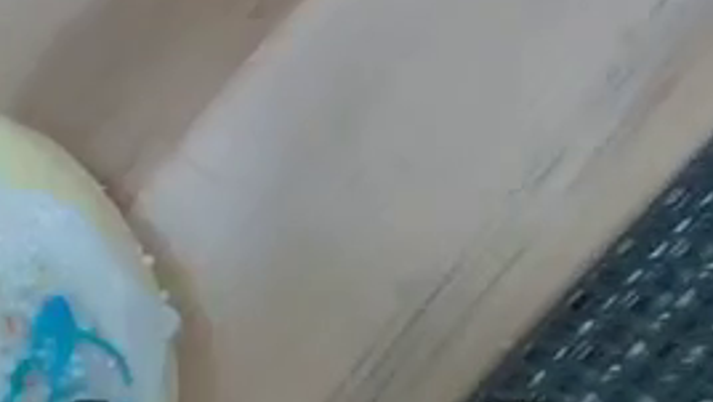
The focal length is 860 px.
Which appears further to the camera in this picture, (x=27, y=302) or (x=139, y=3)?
(x=139, y=3)

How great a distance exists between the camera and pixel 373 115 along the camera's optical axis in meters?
0.139

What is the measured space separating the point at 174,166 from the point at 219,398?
0.124ft

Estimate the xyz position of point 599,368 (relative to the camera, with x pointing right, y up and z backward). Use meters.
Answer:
(0.036, -0.026, -0.135)

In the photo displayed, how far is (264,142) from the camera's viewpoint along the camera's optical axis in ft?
0.455

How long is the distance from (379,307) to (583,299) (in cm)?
3.1

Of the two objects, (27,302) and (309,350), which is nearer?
(27,302)

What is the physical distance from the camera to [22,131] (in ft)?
0.395

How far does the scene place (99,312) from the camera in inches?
4.26

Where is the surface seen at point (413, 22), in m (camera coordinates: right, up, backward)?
(0.008, 0.027, -0.141)

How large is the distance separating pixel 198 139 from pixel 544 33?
0.184ft

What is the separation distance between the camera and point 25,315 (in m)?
0.106

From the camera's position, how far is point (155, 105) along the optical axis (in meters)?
0.139

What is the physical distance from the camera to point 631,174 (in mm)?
139

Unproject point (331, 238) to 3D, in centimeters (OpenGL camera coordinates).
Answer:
(-0.4, -0.6, -13.7)

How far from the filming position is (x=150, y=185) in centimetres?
13.7

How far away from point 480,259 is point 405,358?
19mm

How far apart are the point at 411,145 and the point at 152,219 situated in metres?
0.042

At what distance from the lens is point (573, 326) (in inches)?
5.35

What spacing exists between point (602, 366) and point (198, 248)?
0.212 ft
